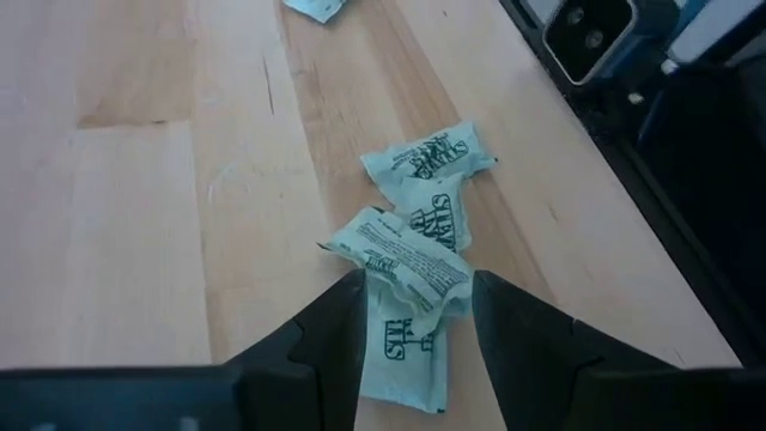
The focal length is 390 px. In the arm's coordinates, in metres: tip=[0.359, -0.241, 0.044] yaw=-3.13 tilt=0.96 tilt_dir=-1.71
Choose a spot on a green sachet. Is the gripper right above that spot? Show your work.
Green sachet: at (402, 266)
Going straight down, the gripper lands at: (410, 304)
Error right in the picture ≈ -0.003 m
Error up in the picture ≈ 0.012 m
Picture right, in the arm's axes = (cos(yaw), sin(yaw)) = (cos(-3.13), sin(-3.13)) = (-1.000, -0.012)
Picture up, in the arm's axes = (-sin(yaw), cos(yaw)) = (0.012, -1.000)
Move = error right × picture right + error up × picture up = -0.003 × (-1.000, -0.012) + 0.012 × (0.012, -1.000) = (0.003, -0.012) m
Target = tip + move = (0.359, -0.241) + (0.003, -0.012) = (0.362, -0.253) m
Distance to move = √(0.003² + (-0.012)²) = 0.012 m
Lined up (within 0.02 m)? 0.012 < 0.02, so yes
